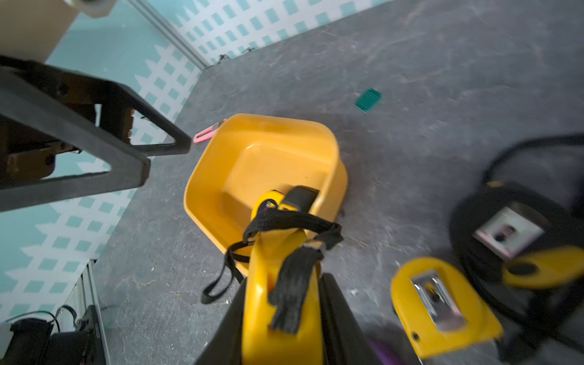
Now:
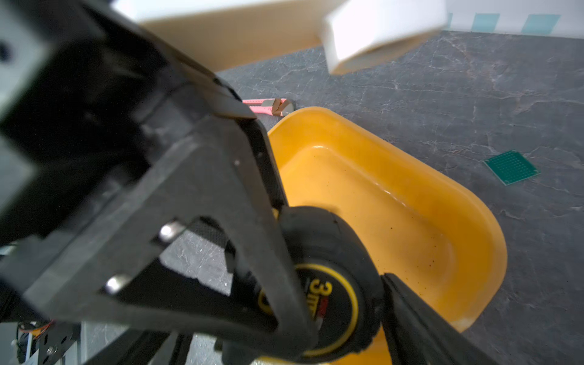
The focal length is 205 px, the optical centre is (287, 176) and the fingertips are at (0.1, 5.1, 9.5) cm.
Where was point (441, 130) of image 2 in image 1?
[327, 94]
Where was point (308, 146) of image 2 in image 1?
[244, 148]
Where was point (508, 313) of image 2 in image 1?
[376, 195]
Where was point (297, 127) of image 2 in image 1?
[228, 135]
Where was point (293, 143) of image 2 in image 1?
[232, 149]
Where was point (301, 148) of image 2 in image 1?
[240, 152]
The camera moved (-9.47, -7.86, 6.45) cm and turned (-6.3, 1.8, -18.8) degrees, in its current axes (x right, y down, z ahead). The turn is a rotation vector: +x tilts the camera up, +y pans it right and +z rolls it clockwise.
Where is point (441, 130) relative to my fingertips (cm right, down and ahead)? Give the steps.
Match in image 1: (327, 94)
Lens distortion: small
Corrected for the turn = (327, 94) rotated by (6.3, -1.8, 18.8) degrees = (351, 85)
Shift in x = 351 - 441 = -90 px
Pixels from centre = 351 - 287 = 64 px
Depth = (focal length × move right - pixels from centre × move ahead) / shift = (205 × (-9.47) - 64 × 6.45) / (-90) = (-1941.35 - 412.8) / (-90) = -2354.15 / (-90) = 26.2 cm
Right of the camera ≈ 19.8 cm
Down from the camera ≈ -5.5 cm
From the fingertips = (right, down, depth) - fingertips = (19.8, -5.5, 26.2) - (0.1, 5.1, 9.5) = (19.7, -10.6, 16.7) cm
Between the fingers? no
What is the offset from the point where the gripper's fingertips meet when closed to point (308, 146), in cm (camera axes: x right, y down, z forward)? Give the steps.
Match in image 1: (244, 148)
Lens distortion: small
Corrected for the turn = (244, 148) rotated by (6.3, -1.8, 18.8) degrees = (252, 111)
Shift in x = 252 - 308 = -56 px
Pixels from centre = 252 - 287 = -35 px
Depth = (focal length × move right - pixels from centre × move ahead) / shift = (205 × (-9.47) - (-35) × 6.45) / (-56) = (-1941.35 - (-225.75)) / (-56) = -1715.6 / (-56) = 30.6 cm
Right of the camera ≈ 3.2 cm
Down from the camera ≈ -4.2 cm
From the fingertips = (right, down, depth) - fingertips = (3.2, -4.2, 30.6) - (0.1, 5.1, 9.5) = (3.1, -9.3, 21.1) cm
Between the fingers? no
